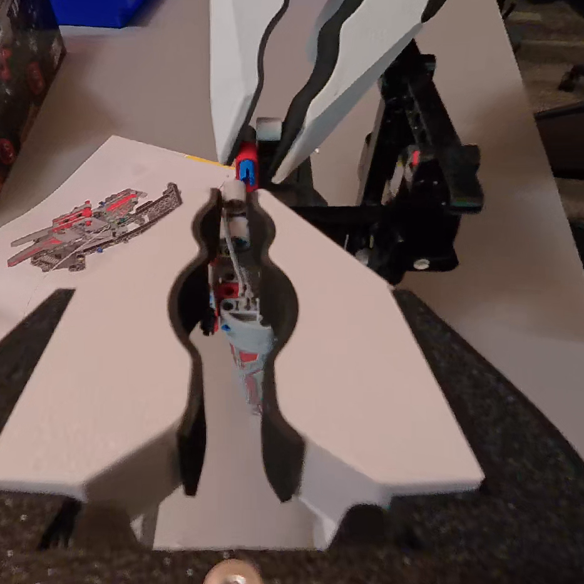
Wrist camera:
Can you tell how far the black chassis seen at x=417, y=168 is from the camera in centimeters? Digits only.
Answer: 15.0
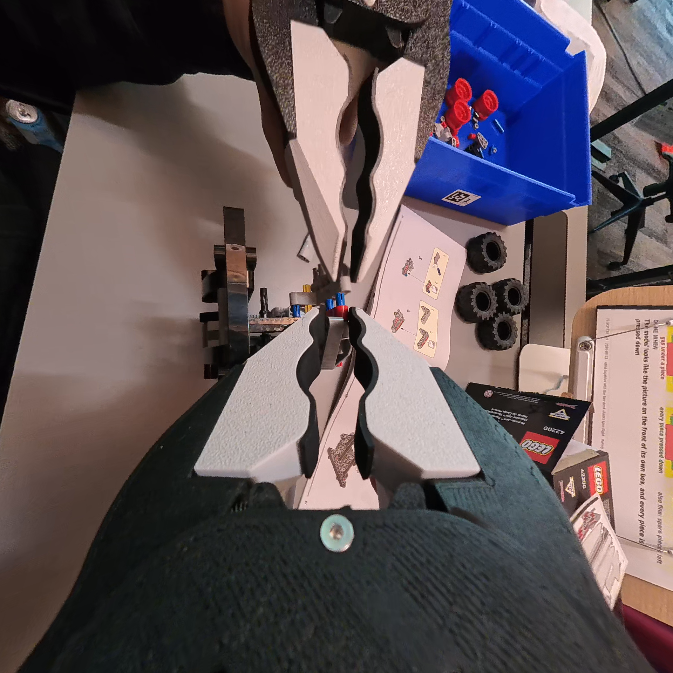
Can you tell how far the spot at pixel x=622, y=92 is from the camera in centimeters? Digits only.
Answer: 212.8
